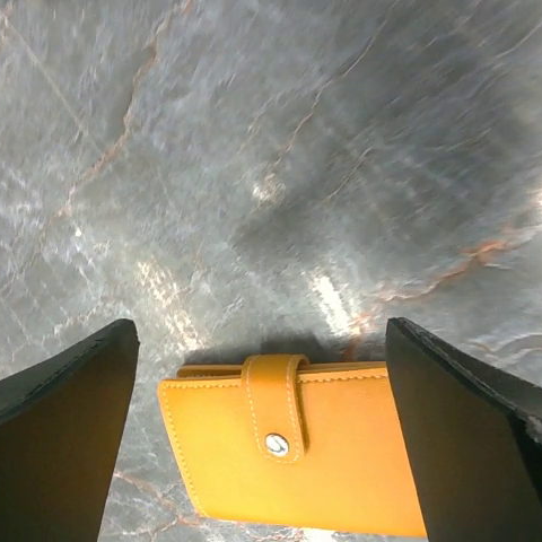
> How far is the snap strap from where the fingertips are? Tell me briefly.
From the end effector fingertips to the snap strap it is 36 millimeters.
